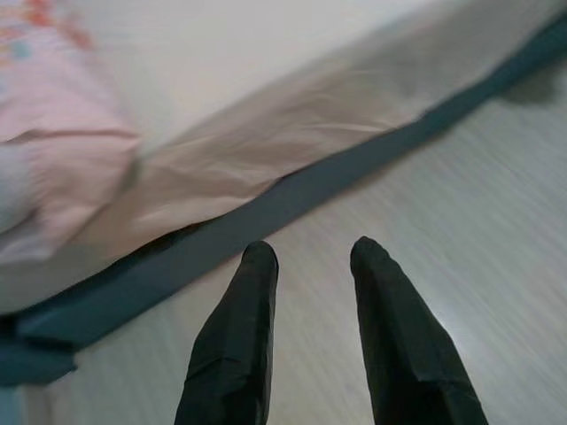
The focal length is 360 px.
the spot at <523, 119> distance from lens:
0.915 m.
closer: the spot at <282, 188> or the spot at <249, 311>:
The spot at <249, 311>.
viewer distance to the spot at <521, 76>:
0.913 m.
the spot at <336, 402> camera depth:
0.690 m.
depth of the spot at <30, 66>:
0.421 m.
